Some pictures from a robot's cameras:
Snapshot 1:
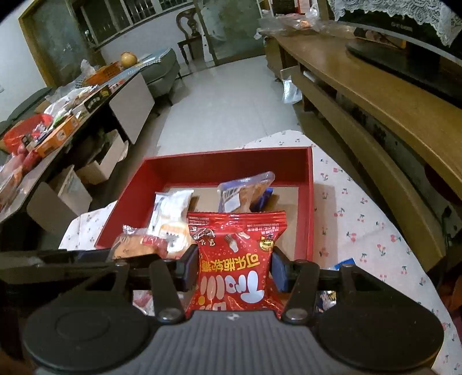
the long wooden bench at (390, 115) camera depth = 0.207 metres
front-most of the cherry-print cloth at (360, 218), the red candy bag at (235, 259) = the red candy bag
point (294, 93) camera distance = 0.795 metres
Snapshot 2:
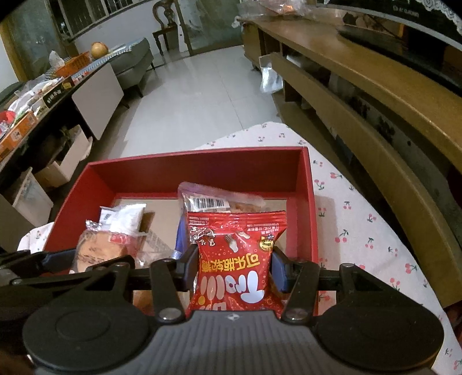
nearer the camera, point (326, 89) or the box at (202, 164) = the box at (202, 164)
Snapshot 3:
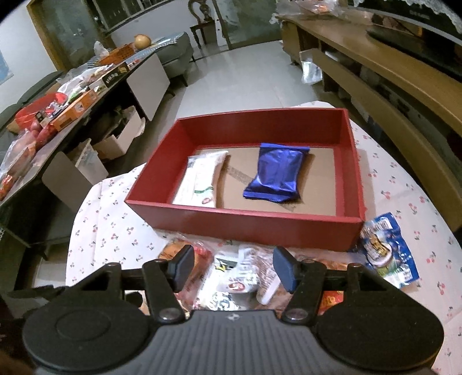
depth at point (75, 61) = 1.721 metres
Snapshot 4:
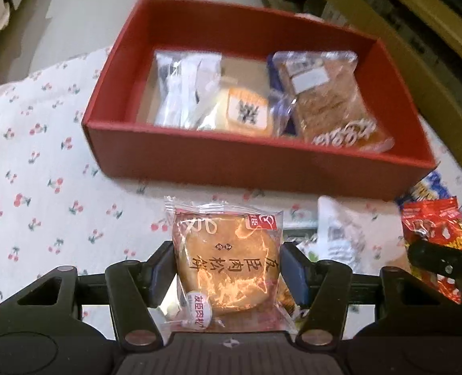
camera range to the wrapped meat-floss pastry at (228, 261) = 0.140 metres
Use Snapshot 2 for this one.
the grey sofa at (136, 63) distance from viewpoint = 1.159 metres
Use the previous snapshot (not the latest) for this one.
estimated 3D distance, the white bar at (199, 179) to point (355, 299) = 0.260 metres
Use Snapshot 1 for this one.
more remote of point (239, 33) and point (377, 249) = point (239, 33)
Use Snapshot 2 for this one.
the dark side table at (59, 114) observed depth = 0.636 metres
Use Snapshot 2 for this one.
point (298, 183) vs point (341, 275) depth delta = 0.136 metres
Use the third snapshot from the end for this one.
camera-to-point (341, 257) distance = 0.194 metres
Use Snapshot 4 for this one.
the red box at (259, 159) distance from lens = 0.212 metres
